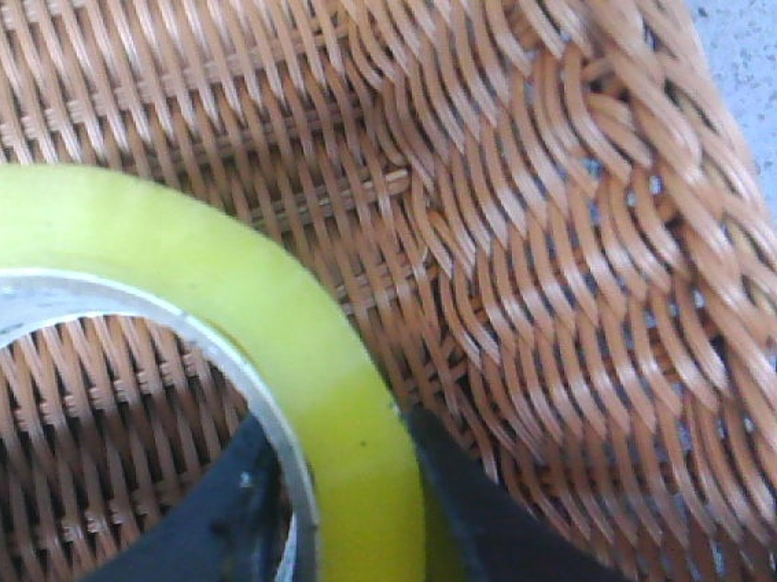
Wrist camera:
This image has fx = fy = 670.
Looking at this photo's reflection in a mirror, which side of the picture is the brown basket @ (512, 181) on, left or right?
Left
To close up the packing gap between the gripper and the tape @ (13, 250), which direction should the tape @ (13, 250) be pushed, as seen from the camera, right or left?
Right
